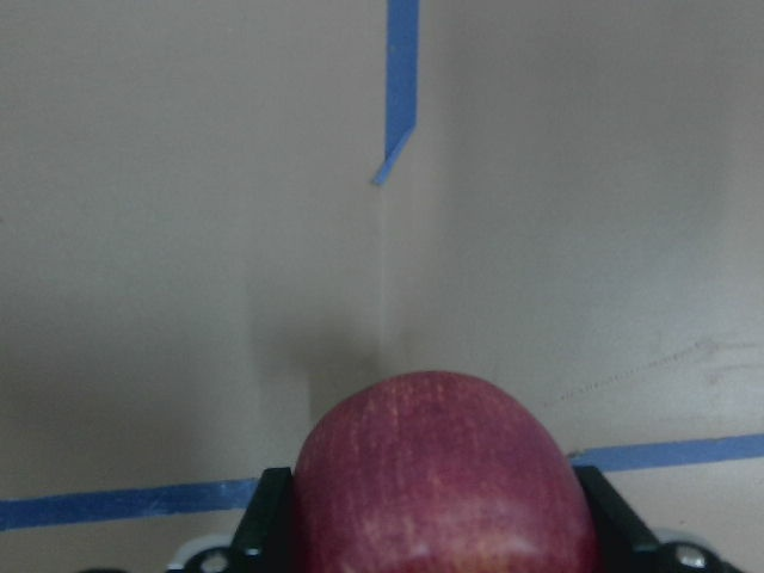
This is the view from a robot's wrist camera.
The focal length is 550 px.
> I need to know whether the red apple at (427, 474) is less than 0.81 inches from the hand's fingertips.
no
